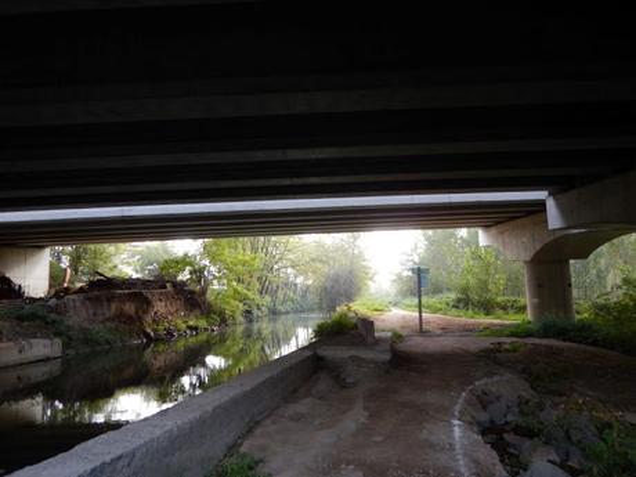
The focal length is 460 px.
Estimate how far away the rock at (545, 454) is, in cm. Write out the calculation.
Edges: (530, 459), (560, 460)
Physical size ≈ 35.3 cm
Apparent size = √((560 − 530)² + (460 − 459)²) = 30 px
Distance from the camera = focal length × physical size ÷ apparent size = 460 × 35.3 ÷ 30 = 541.3 cm
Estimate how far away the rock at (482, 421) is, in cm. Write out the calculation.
Edges: (480, 410), (480, 430)
Physical size ≈ 28.0 cm
Apparent size = 430 − 410 = 20 px
Distance from the camera = focal length × physical size ÷ apparent size = 460 × 28.0 ÷ 20 = 644.0 cm
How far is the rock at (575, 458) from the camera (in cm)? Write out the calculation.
Edges: (562, 457), (587, 457)
Physical size ≈ 29.8 cm
Apparent size = 587 − 562 = 25 px
Distance from the camera = focal length × physical size ÷ apparent size = 460 × 29.8 ÷ 25 = 548.3 cm
